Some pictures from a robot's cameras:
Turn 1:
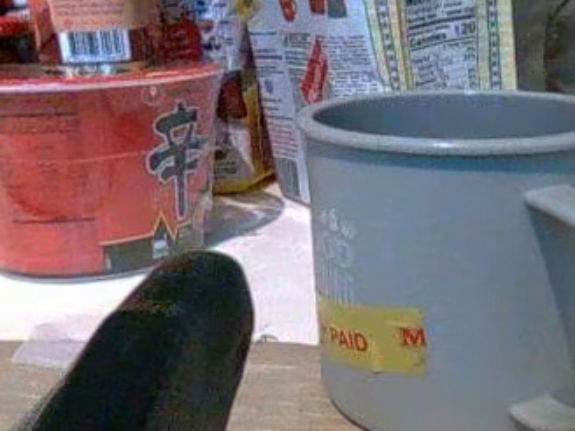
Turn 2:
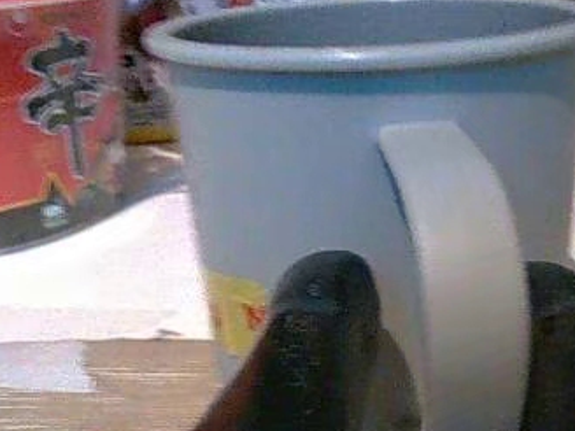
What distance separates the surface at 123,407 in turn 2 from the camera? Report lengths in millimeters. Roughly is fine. 162 mm
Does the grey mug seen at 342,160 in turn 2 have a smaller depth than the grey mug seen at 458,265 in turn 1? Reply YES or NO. YES
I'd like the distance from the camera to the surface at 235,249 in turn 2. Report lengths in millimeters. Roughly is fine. 134 mm
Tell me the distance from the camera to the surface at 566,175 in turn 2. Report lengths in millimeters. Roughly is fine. 125 mm
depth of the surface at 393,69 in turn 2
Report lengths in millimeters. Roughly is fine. 99 mm
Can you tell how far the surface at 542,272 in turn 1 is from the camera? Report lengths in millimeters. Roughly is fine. 151 mm
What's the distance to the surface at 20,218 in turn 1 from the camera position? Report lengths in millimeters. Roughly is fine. 301 mm
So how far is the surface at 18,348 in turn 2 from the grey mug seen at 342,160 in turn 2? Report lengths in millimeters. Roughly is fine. 122 mm
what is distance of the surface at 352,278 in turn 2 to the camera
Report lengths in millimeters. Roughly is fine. 94 mm
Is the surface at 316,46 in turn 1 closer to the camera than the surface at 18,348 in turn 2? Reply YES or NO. NO
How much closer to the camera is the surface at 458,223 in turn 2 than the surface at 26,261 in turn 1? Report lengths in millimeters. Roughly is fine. 228 mm
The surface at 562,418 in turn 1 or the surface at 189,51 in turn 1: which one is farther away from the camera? the surface at 189,51 in turn 1
